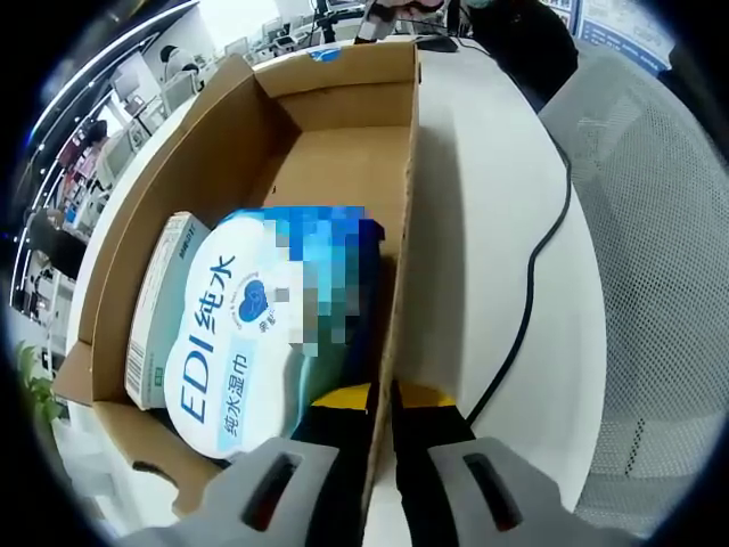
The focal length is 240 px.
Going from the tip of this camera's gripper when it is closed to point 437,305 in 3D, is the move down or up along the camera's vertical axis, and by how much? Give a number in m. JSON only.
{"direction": "up", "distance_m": 0.035}

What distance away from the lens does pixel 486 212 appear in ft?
0.498

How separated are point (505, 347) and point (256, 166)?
238 mm

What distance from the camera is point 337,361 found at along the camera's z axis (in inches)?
3.63

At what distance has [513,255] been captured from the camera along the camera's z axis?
13.8cm

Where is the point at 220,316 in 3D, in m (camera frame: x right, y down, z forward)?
(-0.062, 0.015, 0.079)

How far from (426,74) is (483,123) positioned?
6.03 inches

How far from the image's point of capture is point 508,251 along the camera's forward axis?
0.139m

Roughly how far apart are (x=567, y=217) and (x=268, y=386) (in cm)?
21.9

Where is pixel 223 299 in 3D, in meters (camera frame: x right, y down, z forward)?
(-0.061, 0.008, 0.081)

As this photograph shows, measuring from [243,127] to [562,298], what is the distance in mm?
276

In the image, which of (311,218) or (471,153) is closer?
(311,218)

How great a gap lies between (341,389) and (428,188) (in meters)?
0.143

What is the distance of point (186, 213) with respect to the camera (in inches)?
4.04

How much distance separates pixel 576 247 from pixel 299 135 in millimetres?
275

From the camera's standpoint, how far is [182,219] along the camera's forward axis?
101mm

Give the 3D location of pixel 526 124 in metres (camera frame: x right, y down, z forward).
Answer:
(0.166, -0.171, 0.191)

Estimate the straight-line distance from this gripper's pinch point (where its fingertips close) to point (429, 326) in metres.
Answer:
0.039

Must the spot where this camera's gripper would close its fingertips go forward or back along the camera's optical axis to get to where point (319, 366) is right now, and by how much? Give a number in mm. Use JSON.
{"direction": "back", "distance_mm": 43}

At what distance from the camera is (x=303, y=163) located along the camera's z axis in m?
0.192

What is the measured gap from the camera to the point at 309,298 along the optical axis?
0.080 meters

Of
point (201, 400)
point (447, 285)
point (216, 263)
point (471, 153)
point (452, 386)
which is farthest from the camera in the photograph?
point (471, 153)

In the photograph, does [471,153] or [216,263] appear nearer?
[216,263]

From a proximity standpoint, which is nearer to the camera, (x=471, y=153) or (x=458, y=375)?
(x=458, y=375)

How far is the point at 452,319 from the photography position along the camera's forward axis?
0.422 feet

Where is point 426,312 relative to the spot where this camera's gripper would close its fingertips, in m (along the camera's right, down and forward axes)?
(0.030, -0.031, 0.008)

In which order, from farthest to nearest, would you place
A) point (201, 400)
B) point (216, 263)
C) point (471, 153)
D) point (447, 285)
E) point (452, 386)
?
point (471, 153) > point (447, 285) > point (452, 386) > point (216, 263) > point (201, 400)
